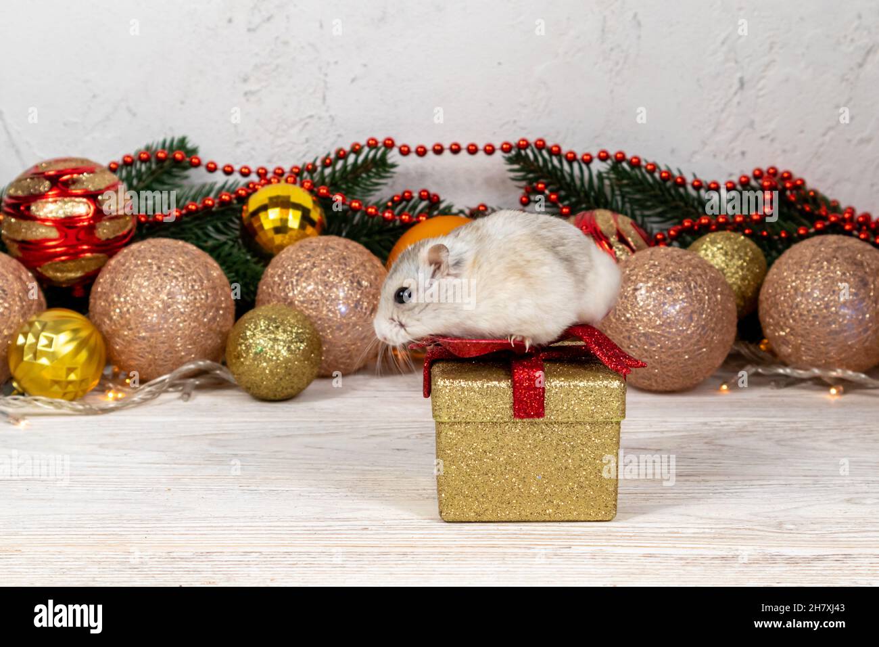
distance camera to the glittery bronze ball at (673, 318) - 58.5 centimetres
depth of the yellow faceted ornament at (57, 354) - 58.3 centimetres
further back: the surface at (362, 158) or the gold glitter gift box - the surface at (362, 158)
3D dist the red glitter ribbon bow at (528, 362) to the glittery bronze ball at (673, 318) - 14.4 centimetres
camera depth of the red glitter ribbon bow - 45.8 centimetres
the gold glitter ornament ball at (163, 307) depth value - 59.9 centimetres
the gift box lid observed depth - 45.4 centimetres
